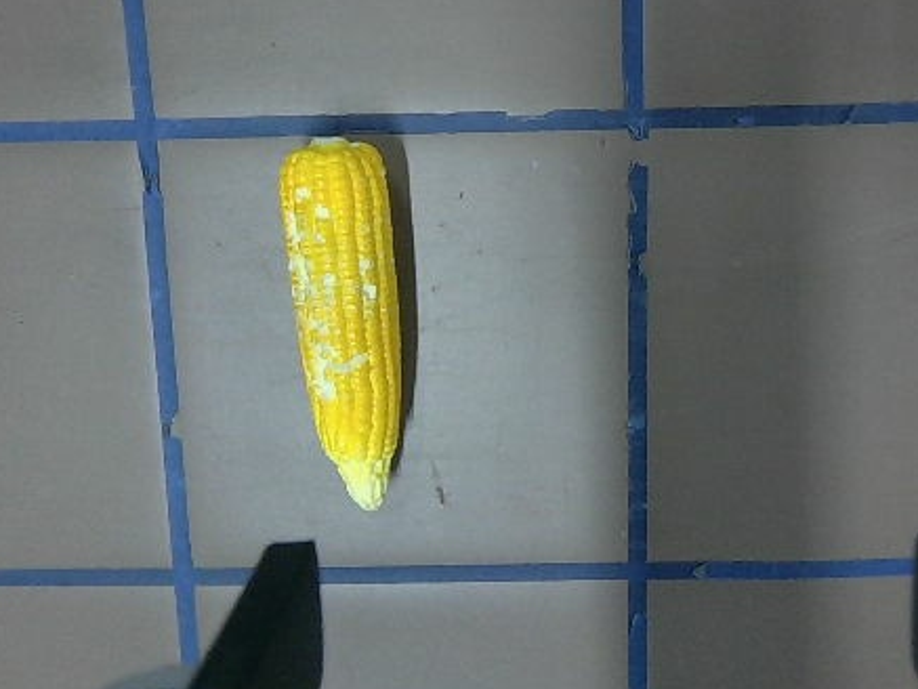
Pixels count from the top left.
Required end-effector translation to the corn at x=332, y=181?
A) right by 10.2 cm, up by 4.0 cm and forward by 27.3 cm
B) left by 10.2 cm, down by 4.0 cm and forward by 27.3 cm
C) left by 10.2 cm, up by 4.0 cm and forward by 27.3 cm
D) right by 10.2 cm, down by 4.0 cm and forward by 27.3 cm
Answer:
C)
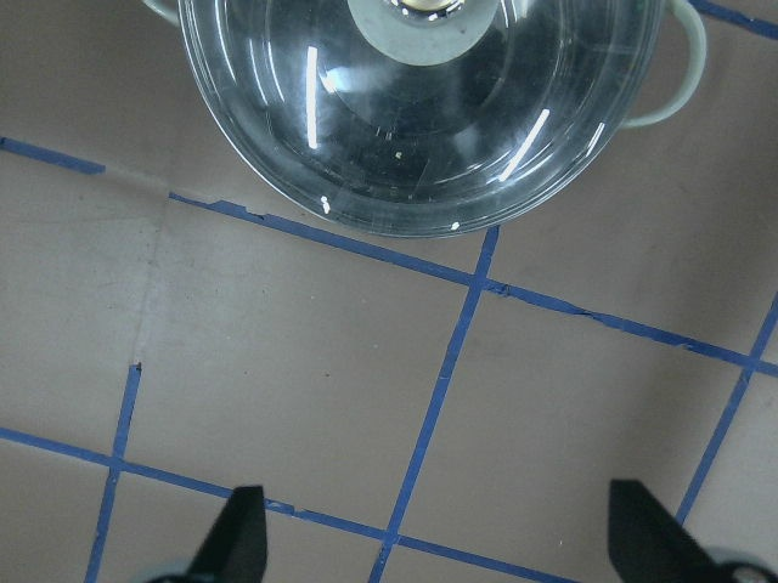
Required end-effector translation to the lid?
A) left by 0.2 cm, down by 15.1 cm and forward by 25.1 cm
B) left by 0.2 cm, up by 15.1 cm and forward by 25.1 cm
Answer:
B)
